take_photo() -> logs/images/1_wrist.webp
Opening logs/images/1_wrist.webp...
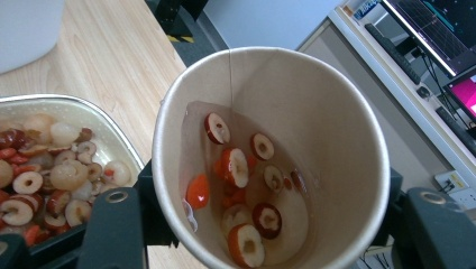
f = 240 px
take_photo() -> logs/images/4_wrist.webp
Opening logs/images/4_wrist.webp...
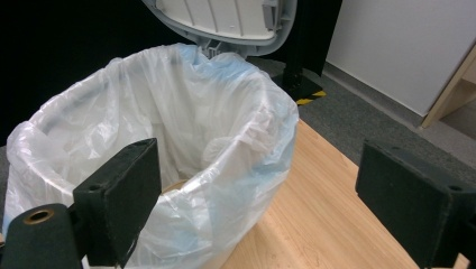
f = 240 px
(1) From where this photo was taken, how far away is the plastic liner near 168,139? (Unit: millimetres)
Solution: approx. 355mm
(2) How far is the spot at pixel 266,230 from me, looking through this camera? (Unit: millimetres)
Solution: approx. 384mm
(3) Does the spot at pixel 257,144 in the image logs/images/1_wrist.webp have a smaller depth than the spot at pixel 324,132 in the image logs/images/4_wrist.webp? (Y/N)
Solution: Y
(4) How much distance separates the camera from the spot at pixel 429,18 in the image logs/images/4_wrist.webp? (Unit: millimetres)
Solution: approx. 1139mm
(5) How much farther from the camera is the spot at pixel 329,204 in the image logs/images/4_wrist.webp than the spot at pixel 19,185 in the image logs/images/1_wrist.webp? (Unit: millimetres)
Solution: 262mm
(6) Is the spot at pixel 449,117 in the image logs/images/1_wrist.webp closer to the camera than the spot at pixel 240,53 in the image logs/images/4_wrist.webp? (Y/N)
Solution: N
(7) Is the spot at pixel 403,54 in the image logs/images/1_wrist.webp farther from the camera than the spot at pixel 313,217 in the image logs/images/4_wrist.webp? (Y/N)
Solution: Y
